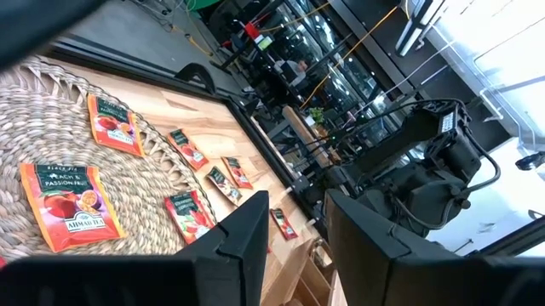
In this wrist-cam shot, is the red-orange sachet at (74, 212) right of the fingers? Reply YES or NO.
NO
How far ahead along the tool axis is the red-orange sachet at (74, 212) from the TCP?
9.4 centimetres.
